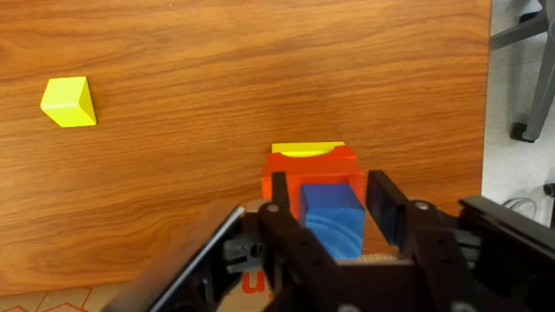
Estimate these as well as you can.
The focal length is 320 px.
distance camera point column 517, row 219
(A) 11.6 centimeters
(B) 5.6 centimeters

A

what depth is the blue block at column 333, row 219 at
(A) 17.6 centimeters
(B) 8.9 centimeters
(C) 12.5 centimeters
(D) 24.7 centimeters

A

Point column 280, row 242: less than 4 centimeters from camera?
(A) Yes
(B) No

B

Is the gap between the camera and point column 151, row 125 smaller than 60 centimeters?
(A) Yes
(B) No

A

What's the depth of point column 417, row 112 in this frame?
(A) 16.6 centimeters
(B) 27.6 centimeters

B

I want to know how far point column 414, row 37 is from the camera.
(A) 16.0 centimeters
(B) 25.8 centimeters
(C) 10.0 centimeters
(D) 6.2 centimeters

B

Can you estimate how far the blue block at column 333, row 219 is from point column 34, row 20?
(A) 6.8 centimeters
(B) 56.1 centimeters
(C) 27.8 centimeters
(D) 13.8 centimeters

C

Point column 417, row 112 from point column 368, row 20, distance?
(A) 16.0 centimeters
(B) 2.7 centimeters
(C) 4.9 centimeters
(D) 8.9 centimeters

D

